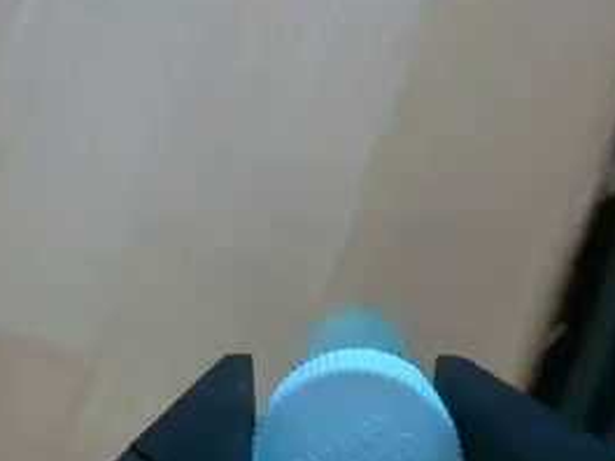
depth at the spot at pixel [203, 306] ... 17 cm
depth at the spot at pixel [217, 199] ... 17 cm
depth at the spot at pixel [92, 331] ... 17 cm
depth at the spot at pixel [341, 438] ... 9 cm
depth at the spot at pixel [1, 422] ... 17 cm
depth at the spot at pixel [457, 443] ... 9 cm
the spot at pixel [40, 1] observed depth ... 17 cm
